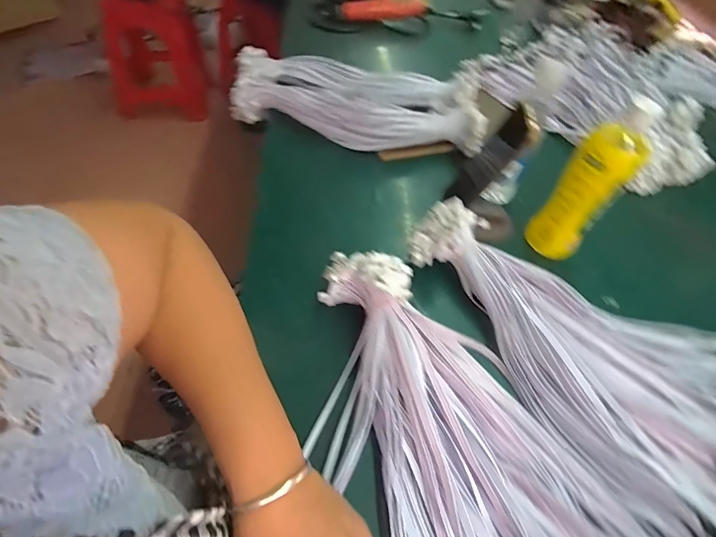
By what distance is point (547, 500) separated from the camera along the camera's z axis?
0.327m

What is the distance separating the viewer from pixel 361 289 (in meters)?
0.418

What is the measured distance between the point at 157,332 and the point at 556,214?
0.463m

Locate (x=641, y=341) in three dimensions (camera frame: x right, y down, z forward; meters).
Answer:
(0.321, 0.082, 0.452)

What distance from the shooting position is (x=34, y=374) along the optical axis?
6.05 inches

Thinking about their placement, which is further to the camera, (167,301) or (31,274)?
(167,301)

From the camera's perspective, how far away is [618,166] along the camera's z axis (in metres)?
0.428

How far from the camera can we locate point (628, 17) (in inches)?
40.91

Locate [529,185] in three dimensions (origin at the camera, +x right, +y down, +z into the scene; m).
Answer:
(0.348, -0.169, 0.810)

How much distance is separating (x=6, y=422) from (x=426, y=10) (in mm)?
1084

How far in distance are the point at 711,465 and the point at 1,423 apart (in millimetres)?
513

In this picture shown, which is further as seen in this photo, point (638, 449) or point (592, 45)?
point (592, 45)

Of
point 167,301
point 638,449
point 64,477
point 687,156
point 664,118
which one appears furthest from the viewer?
point 664,118

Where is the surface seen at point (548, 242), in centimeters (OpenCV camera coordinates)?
(24.8, -3.3, 51.9)

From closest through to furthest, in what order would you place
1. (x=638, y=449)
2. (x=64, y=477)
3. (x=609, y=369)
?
(x=64, y=477)
(x=638, y=449)
(x=609, y=369)

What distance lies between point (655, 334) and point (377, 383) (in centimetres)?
33.7

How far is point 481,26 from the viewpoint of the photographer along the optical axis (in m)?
0.977

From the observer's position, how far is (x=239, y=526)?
0.244m

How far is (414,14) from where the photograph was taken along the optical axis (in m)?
0.956

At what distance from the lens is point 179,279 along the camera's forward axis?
0.284 metres

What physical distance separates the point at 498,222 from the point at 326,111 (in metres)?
0.322

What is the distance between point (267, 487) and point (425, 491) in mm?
147

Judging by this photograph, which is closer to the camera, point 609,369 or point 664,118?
point 609,369
